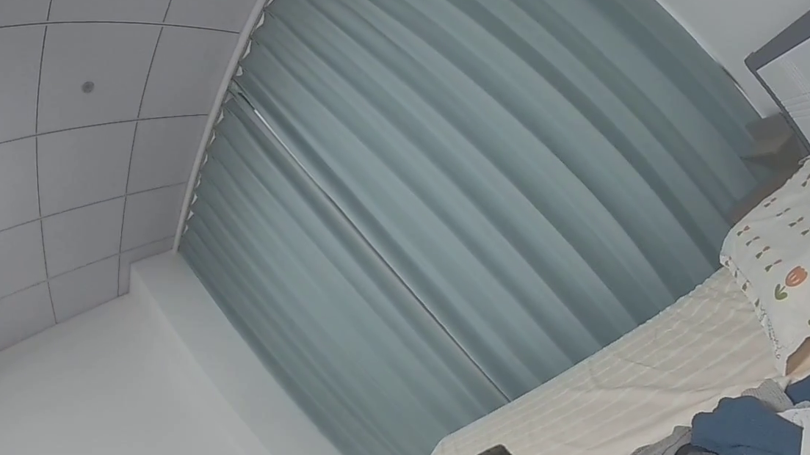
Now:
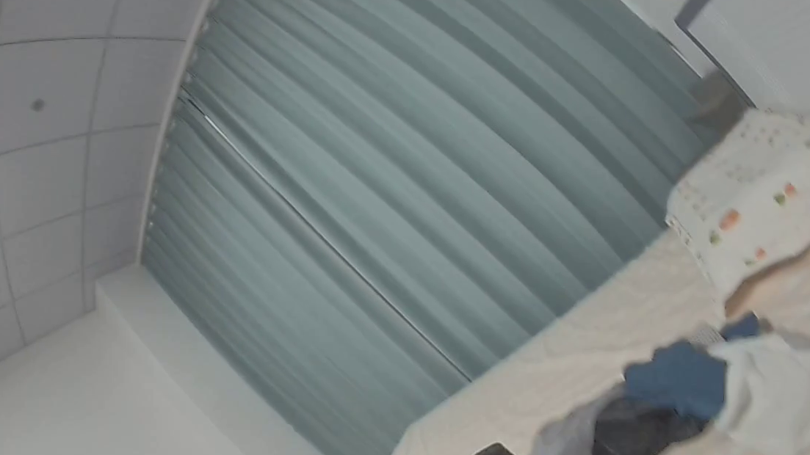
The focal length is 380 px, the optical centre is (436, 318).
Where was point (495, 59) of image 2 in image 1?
[558, 80]
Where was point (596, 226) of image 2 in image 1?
[646, 256]
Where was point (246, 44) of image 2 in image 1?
[302, 43]
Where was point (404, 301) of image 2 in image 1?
[445, 313]
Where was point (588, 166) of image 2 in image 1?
[643, 196]
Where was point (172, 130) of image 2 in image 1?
[220, 122]
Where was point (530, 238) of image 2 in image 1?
[579, 262]
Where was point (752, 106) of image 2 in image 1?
out of view
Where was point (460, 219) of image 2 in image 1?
[510, 237]
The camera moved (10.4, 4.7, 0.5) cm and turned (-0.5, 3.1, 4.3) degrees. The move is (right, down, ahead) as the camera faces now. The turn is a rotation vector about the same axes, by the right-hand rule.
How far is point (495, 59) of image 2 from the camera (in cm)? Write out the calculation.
Same point in image 1: (558, 80)
Lens distortion: too large to triangulate
Depth ≈ 132.4 cm
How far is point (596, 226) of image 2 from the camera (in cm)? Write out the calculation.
Same point in image 1: (646, 256)
Lens distortion: too large to triangulate
Depth ≈ 146.6 cm
